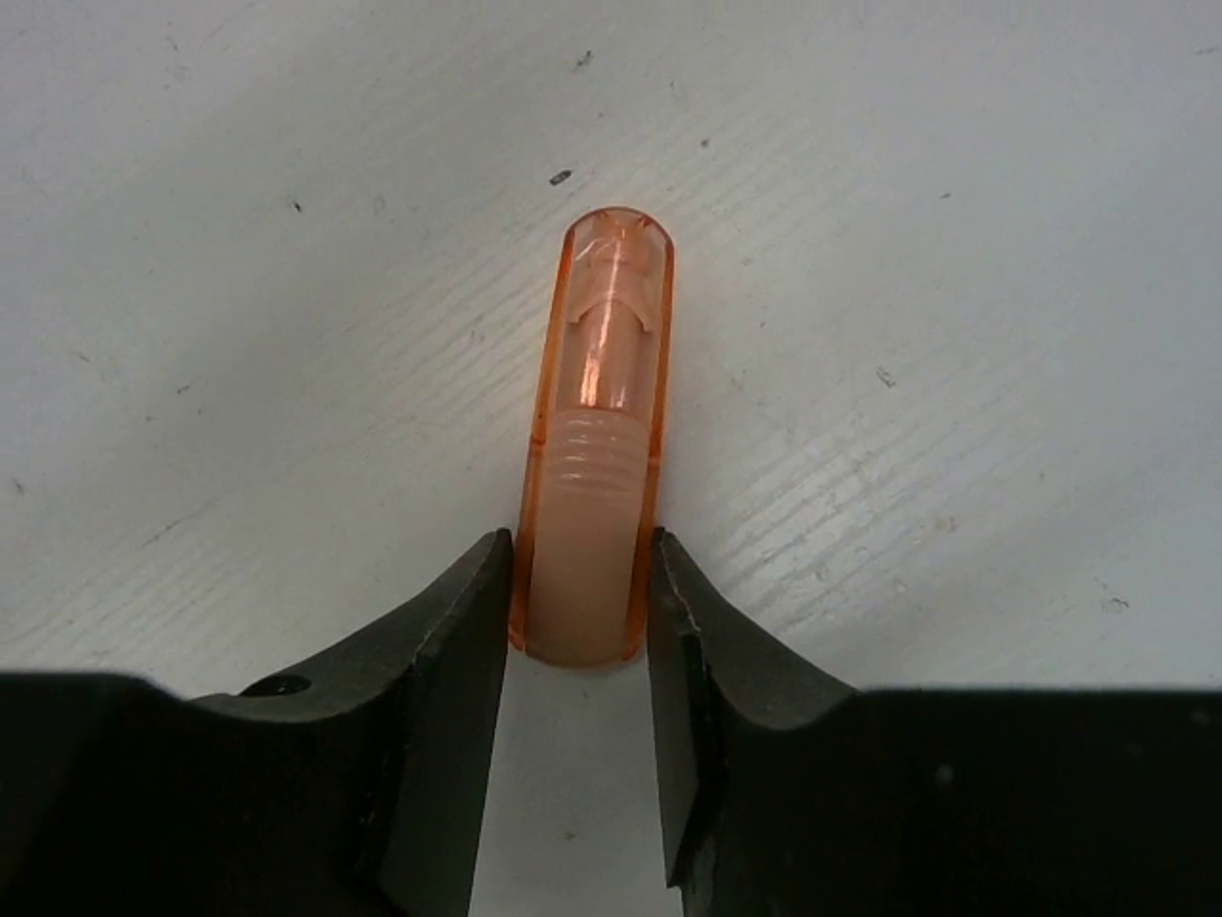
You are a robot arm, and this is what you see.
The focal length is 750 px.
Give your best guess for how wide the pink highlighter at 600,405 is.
The pink highlighter at 600,405: about 2.4 cm.
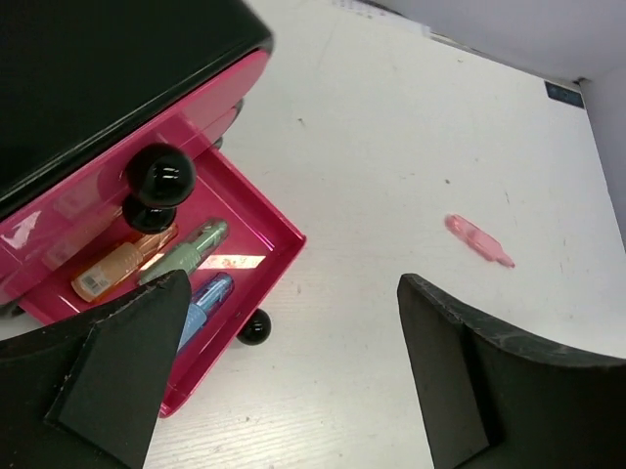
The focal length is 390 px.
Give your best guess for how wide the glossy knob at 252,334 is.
The glossy knob at 252,334: about 2.9 cm.
